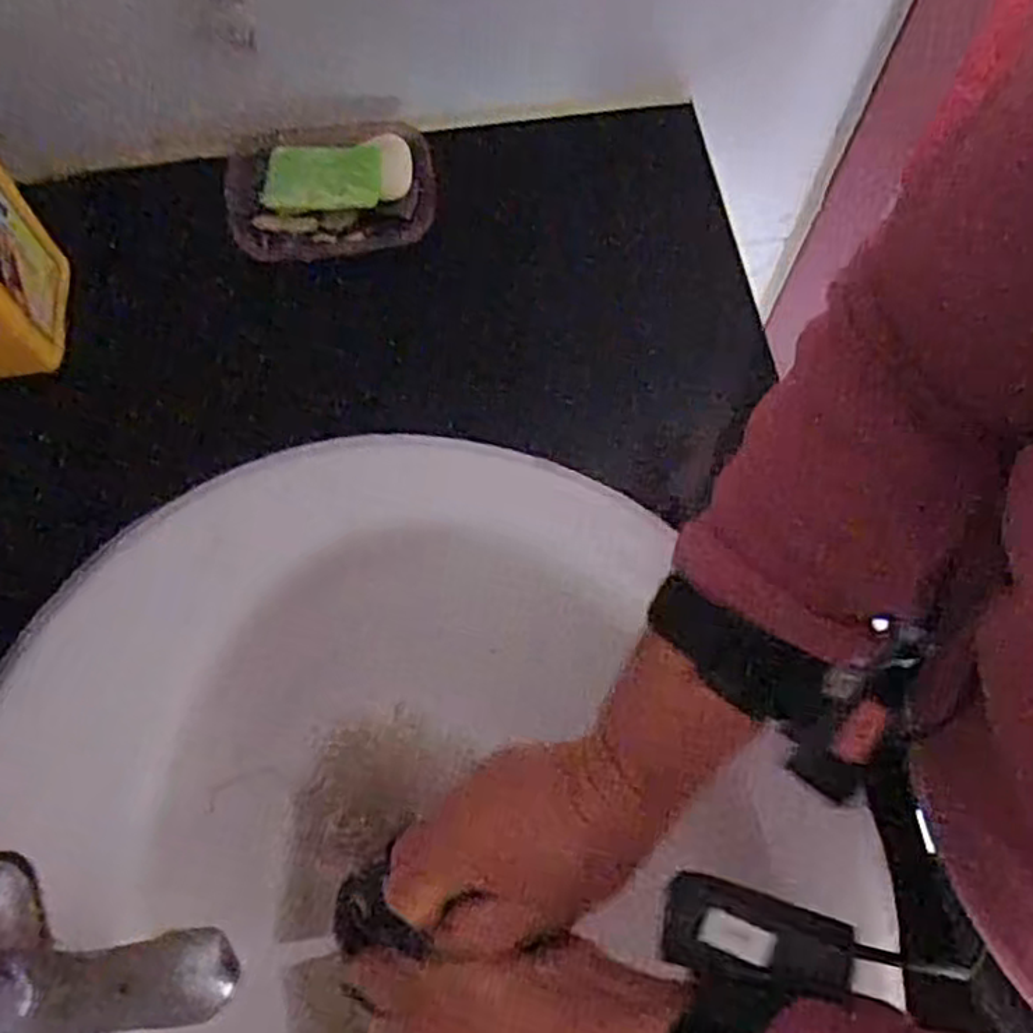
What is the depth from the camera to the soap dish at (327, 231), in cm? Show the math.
Opposite edges: (223, 200), (437, 185)
Actual size across the line of sight ≈ 13.5 cm
Apparent size = √((437 - 223)² + (200 - 185)²) = 215 px
Focal length ≈ 920 px
Depth = focal length · actual size / apparent size = 920 · 13.5 / 215 = 57.8 cm
